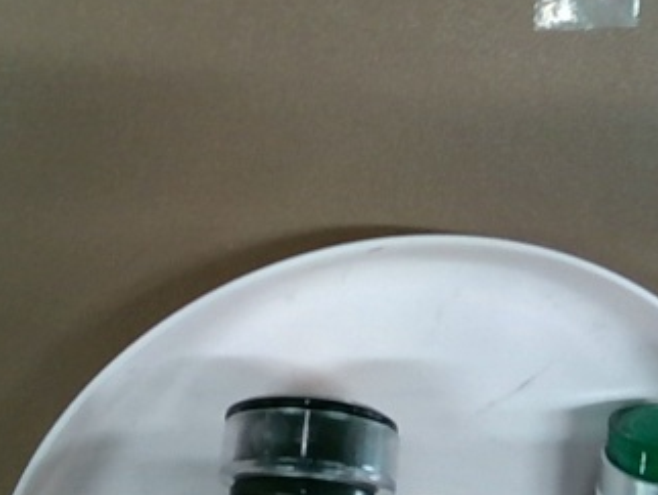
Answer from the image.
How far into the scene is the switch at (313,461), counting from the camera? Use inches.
6.2 inches.
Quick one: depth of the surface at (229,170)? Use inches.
6.7 inches.
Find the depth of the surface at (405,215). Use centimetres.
17.6 centimetres.
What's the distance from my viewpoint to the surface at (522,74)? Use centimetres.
17.1 centimetres.
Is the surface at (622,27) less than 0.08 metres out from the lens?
No.
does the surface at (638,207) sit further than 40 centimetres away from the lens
No.
